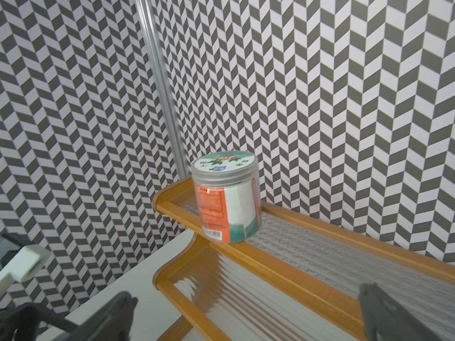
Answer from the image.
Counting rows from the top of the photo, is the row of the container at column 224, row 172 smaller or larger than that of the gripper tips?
smaller
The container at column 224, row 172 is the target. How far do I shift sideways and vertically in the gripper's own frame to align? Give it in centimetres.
1 cm to the left, 3 cm down
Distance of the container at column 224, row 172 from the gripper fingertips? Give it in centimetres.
16 cm
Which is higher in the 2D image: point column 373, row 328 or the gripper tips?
the gripper tips
